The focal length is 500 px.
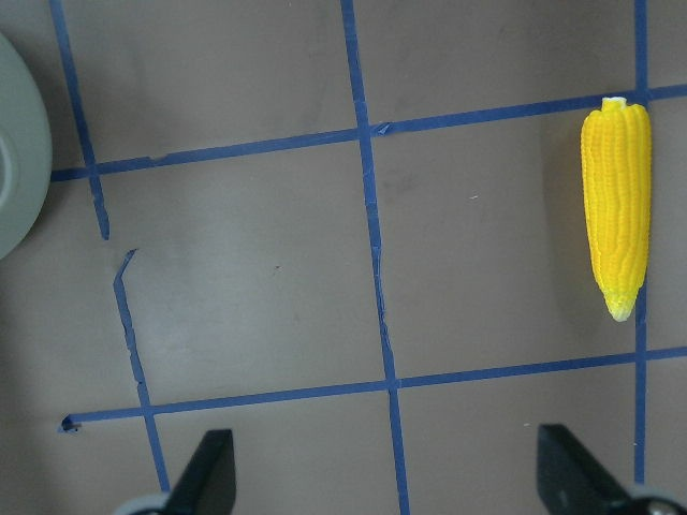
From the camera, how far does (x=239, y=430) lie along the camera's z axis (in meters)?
0.502

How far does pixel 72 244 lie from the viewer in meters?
0.463

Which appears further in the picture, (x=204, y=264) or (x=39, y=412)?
(x=39, y=412)

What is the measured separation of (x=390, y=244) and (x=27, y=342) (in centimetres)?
36.6

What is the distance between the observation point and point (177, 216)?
1.494 feet

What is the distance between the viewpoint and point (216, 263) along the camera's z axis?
464mm

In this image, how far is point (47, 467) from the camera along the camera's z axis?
0.516 m

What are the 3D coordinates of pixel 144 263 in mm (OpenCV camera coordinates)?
(-187, 4, 466)

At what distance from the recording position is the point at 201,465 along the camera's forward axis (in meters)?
0.123

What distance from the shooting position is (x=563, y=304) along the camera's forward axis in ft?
1.525

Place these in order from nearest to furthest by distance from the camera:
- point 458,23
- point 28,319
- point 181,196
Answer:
point 458,23
point 181,196
point 28,319

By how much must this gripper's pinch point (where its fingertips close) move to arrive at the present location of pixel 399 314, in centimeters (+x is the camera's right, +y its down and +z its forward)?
(4.0, -0.5, 31.1)

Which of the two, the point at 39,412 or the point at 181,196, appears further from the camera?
the point at 39,412

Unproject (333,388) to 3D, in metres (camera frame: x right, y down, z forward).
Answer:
(-0.011, 0.127, 0.489)

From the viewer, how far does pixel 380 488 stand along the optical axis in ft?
1.682

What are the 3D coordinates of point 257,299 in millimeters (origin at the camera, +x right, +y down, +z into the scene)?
(-83, 38, 471)

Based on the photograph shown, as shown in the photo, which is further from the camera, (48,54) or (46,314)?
(46,314)

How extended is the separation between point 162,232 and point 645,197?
0.415 meters

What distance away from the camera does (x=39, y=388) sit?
49.7 centimetres

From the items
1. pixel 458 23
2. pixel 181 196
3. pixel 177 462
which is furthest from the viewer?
pixel 177 462

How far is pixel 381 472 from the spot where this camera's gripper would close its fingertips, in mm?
384

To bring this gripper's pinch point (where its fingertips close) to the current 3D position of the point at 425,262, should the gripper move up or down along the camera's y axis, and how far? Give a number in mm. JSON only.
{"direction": "up", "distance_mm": 55}

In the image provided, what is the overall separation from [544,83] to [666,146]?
121 millimetres

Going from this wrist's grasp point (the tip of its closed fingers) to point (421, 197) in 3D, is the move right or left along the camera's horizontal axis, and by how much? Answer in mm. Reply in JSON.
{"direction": "right", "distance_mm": 56}

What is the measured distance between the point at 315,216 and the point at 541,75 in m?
0.228

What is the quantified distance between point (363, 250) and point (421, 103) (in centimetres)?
13.8

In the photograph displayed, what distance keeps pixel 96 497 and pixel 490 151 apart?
528 millimetres
